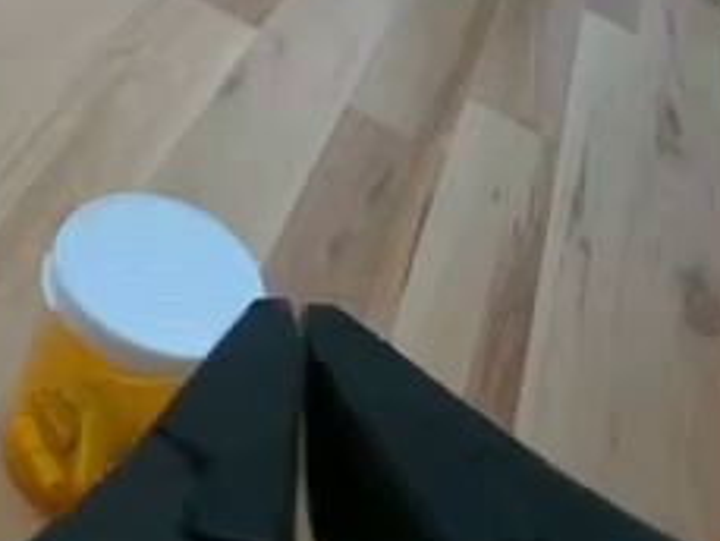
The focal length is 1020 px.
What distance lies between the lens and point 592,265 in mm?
391

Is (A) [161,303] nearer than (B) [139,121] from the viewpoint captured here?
Yes

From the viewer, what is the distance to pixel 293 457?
2.88 inches

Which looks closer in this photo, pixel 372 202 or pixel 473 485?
pixel 473 485

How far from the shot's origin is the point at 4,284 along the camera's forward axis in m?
0.27

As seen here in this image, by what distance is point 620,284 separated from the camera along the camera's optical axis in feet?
1.28

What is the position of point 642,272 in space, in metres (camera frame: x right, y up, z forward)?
(0.104, 0.000, 0.403)

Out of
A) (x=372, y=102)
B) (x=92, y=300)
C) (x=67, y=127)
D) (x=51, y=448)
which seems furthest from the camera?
(x=372, y=102)

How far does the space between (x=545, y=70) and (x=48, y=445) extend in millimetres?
332

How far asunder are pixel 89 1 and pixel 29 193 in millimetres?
110

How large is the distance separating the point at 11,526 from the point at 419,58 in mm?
283

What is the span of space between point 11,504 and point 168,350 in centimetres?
6.9

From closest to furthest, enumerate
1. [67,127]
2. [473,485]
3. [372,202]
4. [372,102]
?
[473,485]
[67,127]
[372,202]
[372,102]

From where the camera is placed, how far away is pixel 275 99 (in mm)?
376

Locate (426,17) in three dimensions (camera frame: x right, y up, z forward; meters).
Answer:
(0.029, 0.117, 0.471)

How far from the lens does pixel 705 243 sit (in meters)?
0.44

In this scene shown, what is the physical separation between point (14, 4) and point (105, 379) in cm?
20.7

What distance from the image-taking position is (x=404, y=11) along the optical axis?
46.5cm

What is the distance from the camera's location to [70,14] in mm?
357

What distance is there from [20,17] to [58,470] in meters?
0.19

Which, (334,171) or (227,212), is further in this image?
(334,171)

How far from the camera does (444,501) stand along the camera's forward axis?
2.67 inches

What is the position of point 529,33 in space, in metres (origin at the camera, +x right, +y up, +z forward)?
(0.081, 0.116, 0.503)
